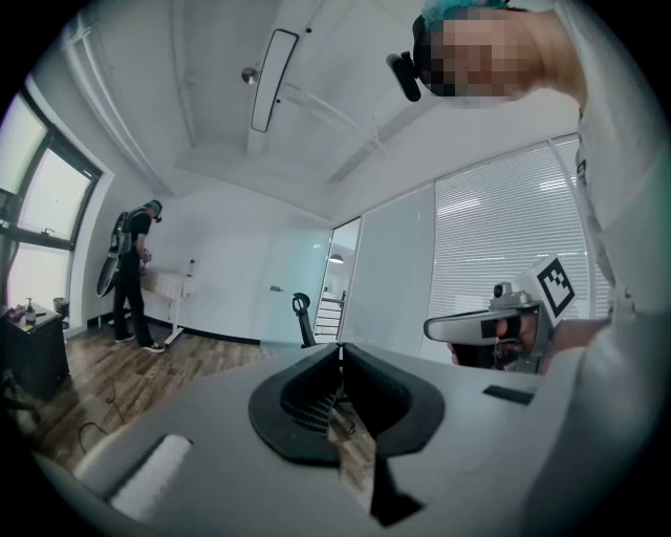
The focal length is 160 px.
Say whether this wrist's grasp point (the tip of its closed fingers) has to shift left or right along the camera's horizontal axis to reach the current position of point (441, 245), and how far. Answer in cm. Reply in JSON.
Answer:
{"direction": "right", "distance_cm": 86.2}

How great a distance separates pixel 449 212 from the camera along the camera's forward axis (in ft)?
3.860

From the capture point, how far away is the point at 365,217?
2275mm

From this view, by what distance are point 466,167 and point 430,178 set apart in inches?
14.80

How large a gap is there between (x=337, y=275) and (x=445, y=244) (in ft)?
7.002

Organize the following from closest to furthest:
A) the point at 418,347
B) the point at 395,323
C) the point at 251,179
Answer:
the point at 418,347 → the point at 395,323 → the point at 251,179

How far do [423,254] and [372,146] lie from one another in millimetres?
1856

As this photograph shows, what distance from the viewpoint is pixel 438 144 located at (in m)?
1.318

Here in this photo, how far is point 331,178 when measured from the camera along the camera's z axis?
321.7cm

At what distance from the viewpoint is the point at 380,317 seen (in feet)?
5.182

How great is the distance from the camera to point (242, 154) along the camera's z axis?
2370 millimetres

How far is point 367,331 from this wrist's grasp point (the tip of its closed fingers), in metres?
1.735

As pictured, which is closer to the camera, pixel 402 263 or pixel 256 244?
pixel 402 263

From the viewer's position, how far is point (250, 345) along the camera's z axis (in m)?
2.291

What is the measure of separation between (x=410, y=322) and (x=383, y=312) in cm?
34.2

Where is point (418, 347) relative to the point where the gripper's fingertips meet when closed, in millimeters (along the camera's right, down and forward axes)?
(650, 616, 1018)

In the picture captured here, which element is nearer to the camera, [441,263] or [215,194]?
[441,263]

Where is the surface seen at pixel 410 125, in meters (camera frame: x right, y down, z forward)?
(1.050, -2.041, 1.732)

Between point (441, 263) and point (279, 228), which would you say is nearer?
point (441, 263)

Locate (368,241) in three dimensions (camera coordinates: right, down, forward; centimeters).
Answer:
(40.7, -32.1, 208.0)

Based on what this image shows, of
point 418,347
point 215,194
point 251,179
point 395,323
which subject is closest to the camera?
point 418,347

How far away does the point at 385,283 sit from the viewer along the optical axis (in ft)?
5.409

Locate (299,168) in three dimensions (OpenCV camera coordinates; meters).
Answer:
(-0.793, -2.002, 2.909)

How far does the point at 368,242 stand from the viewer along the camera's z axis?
2073mm

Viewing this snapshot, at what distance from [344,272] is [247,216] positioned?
195.9 cm

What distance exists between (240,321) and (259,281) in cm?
74.0

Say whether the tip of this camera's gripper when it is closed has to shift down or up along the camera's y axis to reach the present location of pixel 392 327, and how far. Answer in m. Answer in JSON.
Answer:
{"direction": "down", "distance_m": 0.540}
